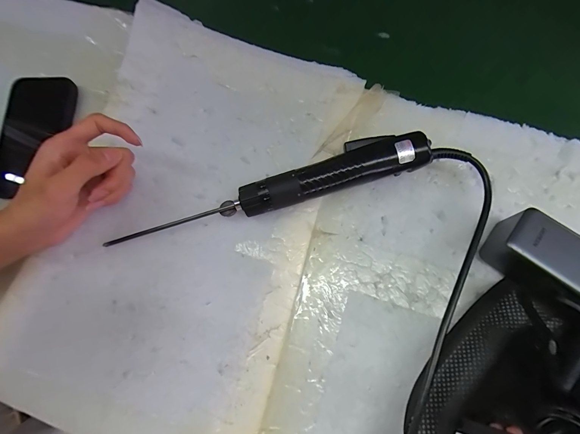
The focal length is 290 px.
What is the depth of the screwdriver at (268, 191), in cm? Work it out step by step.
Opposite edges: (105, 242), (431, 148)
Real size across the line of sight ~ 35.3 cm
Apparent size = sqrt((431 - 105)**2 + (242 - 148)**2) = 339 px
Depth = focal length * real size / apparent size = 290 * 35.3 / 339 = 30.2 cm
